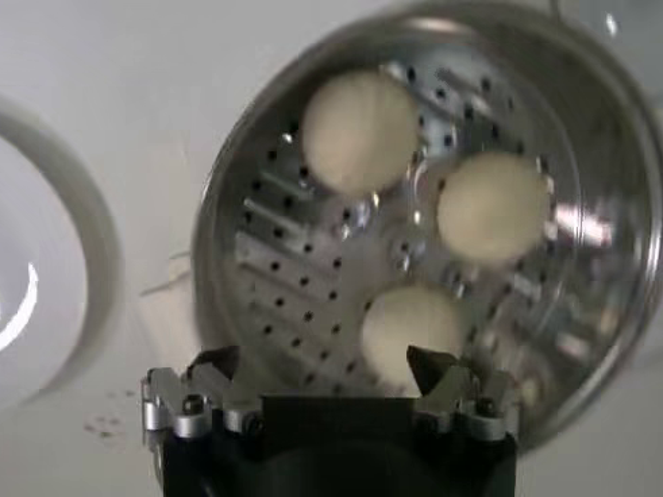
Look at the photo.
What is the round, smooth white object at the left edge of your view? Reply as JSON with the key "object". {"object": "plate"}
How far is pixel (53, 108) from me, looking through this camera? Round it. 16 inches.
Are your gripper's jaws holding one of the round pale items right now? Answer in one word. No
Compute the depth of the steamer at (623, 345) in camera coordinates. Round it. 12 inches.
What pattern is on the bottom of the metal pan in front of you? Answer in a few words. Rows of small round holes
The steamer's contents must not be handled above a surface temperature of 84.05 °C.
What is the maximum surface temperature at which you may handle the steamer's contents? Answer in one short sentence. The maximum surface temperature is 84.05 °C.
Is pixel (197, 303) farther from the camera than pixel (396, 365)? No.
